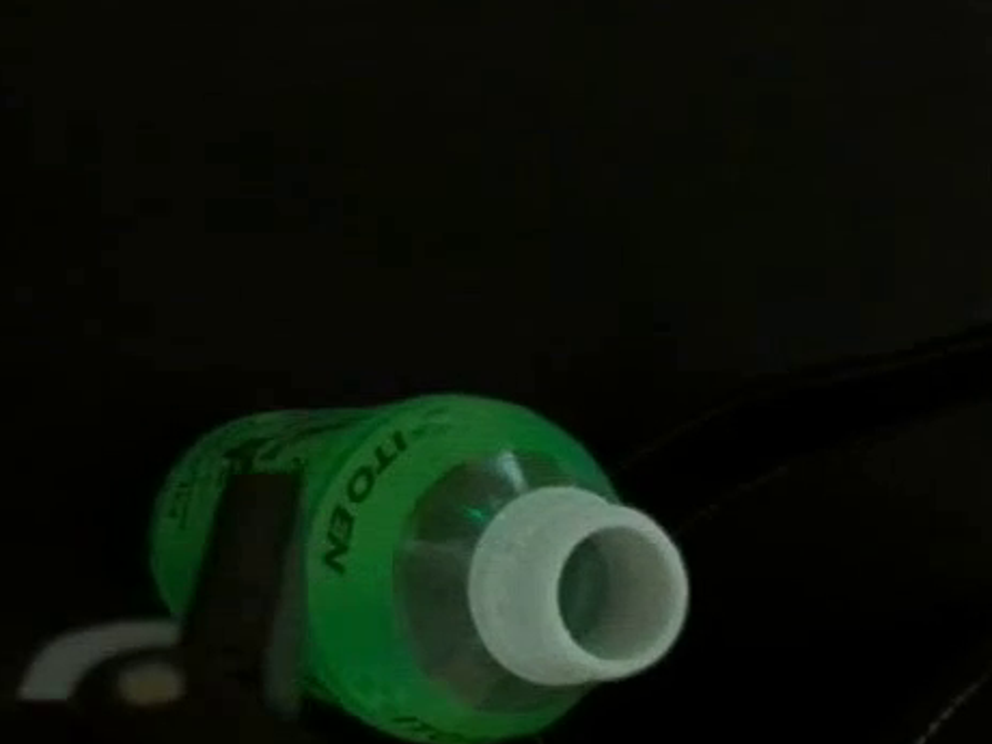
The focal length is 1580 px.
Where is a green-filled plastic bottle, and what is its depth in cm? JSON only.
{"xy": [492, 583], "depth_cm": 24.7}
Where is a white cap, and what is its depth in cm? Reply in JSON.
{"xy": [550, 522], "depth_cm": 24.5}
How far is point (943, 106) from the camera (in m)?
0.53
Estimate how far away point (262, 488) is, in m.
0.15
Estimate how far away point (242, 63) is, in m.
0.45
